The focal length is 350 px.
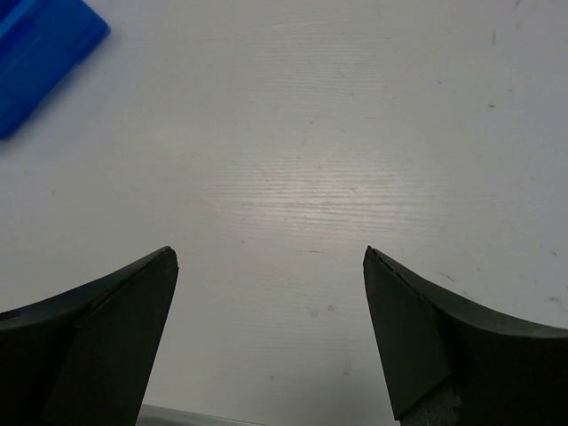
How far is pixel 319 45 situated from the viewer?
35.8cm

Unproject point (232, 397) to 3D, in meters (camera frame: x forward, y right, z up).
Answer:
(0.314, -0.047, -0.163)

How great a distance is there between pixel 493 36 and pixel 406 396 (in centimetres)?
35.8

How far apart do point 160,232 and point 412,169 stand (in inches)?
10.01

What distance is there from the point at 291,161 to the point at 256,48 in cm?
13.6

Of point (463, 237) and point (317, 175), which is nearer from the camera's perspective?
point (463, 237)

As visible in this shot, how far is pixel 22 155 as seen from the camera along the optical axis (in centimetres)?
40.6

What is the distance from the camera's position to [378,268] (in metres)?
0.128

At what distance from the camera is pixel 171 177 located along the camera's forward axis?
1.192ft

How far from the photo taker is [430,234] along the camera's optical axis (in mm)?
305

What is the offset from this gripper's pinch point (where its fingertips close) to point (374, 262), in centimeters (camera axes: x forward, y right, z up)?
(-1.7, 4.1, 0.0)

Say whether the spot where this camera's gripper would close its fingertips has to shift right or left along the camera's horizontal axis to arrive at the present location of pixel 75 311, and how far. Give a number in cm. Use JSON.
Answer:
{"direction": "left", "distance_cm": 4.2}

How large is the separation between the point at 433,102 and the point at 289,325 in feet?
0.810

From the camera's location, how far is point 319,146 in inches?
13.34

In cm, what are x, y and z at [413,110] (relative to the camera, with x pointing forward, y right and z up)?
(32.7, 12.2, 10.2)

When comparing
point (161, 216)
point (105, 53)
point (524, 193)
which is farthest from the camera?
point (105, 53)

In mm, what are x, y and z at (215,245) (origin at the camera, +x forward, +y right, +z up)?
(342, -68, -27)

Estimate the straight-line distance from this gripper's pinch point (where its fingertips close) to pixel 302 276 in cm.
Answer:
17.6

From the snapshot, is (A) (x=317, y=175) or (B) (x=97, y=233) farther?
(B) (x=97, y=233)

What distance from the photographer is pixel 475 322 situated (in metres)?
0.073

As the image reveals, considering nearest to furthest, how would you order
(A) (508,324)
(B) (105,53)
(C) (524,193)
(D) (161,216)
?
(A) (508,324), (C) (524,193), (D) (161,216), (B) (105,53)

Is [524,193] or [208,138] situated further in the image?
[208,138]

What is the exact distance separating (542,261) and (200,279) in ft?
0.990

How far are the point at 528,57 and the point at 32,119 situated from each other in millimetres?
537

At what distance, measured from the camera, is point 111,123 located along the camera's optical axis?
1.278ft

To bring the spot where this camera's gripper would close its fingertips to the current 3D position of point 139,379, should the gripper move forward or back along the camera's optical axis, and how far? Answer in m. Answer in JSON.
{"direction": "back", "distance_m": 0.038}

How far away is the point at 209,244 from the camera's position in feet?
1.125
